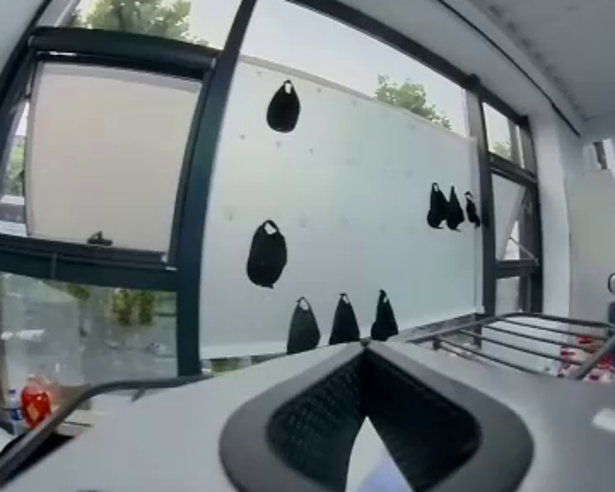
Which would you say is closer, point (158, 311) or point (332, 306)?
point (158, 311)

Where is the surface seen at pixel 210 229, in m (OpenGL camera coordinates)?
(-0.361, 0.056, -0.964)

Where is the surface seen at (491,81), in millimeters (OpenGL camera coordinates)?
(1426, 1316, -1475)

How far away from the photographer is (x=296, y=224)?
1077mm

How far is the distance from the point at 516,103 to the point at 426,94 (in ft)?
3.95

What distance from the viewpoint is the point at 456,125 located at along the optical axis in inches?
58.04

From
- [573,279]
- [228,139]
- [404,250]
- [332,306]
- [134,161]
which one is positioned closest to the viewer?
[134,161]

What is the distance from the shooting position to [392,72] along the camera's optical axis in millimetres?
1282

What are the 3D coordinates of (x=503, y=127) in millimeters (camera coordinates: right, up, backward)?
(1789, 1093, -1805)

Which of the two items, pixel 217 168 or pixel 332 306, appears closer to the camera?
pixel 217 168

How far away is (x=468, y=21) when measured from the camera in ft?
3.52

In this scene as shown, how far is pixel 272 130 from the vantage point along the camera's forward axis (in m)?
1.04

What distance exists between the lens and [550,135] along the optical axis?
5.185 feet

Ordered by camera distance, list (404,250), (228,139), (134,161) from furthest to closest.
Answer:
(404,250) → (228,139) → (134,161)

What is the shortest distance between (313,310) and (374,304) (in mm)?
314

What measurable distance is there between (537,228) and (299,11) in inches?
98.38

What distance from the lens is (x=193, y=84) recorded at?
3.011ft

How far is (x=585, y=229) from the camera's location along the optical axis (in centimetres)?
135.4

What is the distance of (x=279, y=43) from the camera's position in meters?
1.05

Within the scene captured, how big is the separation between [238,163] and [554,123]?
2684 mm

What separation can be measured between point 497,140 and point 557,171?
0.63 m

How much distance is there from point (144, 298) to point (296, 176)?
0.74 meters

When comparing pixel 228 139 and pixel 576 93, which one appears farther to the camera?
pixel 576 93
